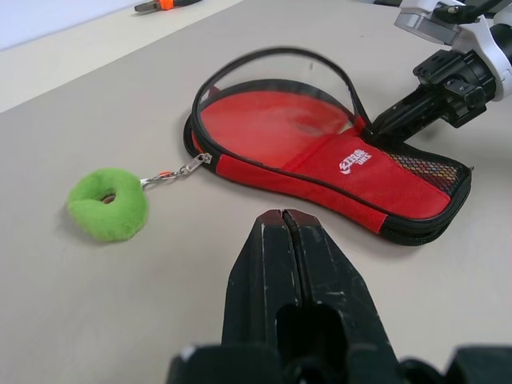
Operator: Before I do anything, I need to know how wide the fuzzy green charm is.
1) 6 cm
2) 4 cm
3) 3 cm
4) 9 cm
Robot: 1) 6 cm
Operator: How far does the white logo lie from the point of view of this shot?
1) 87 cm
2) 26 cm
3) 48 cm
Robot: 2) 26 cm
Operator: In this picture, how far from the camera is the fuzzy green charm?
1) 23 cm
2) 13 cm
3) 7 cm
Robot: 1) 23 cm
